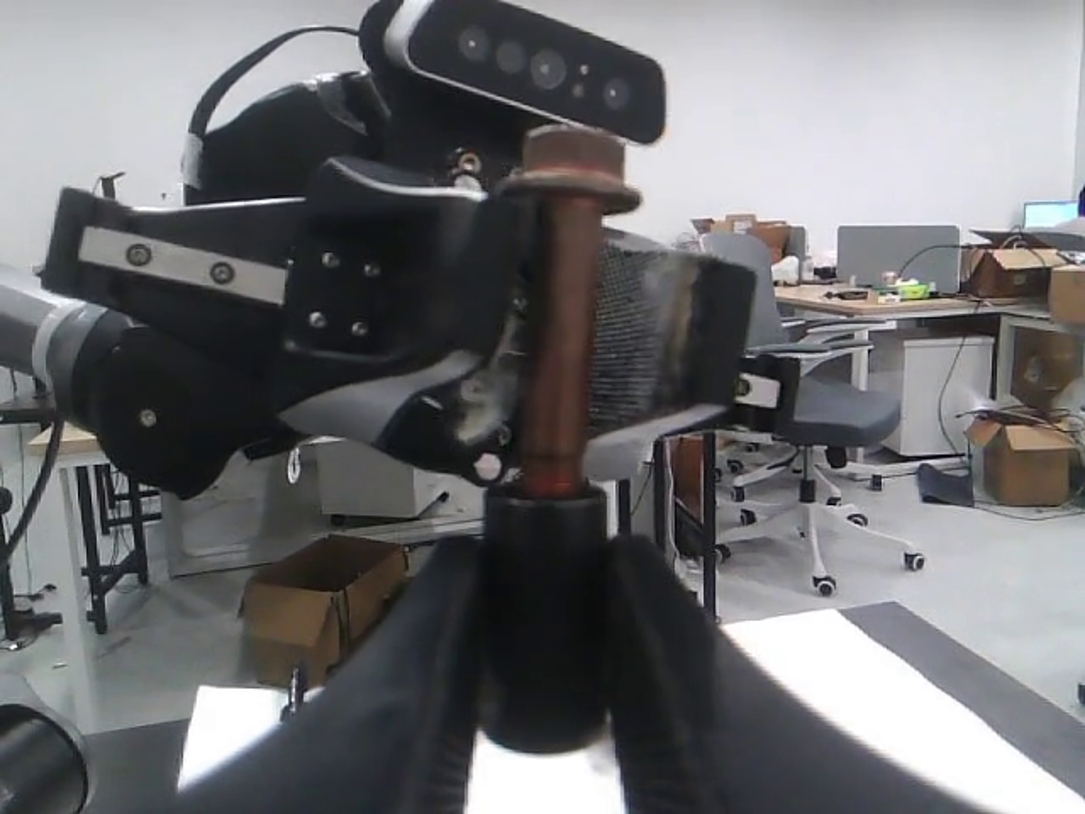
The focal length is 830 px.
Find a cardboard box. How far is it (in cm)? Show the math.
Location: (311, 602)
Edges: (255, 663), (369, 541)
Apparent span = √((369 - 255)² + (663 - 541)²) = 167 px
Actual span ≈ 42.8 cm
Distance = focal length × actual span / apparent span = 830 × 42.8 / 167 = 212.7 cm
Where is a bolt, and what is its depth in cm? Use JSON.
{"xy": [224, 272], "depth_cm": 17.6}
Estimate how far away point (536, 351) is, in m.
0.11
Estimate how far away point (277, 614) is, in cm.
201.3
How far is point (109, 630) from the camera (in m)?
2.38
